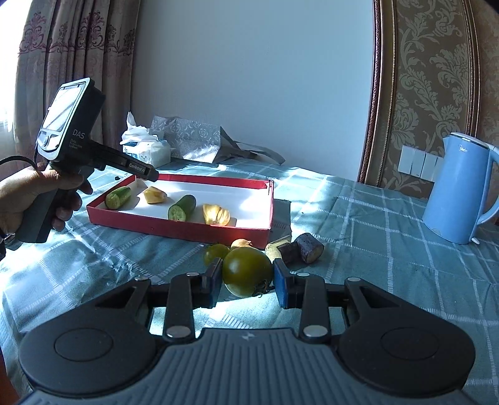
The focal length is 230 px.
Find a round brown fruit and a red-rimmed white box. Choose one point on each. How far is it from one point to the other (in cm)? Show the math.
Round brown fruit: pixel (215, 250), depth ≈ 27.3 cm
Red-rimmed white box: pixel (248, 200), depth ≈ 46.5 cm
Offset in the image plane ≈ 7.7 cm
Depth offset = 46.5 - 27.3 = 19.2 cm
Total distance = sqrt(offset in the image plane^2 + depth offset^2) = sqrt(7.7^2 + 19.2^2) = 20.7 cm
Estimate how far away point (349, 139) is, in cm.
75.8
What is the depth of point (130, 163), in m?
0.237
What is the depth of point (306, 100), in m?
0.781
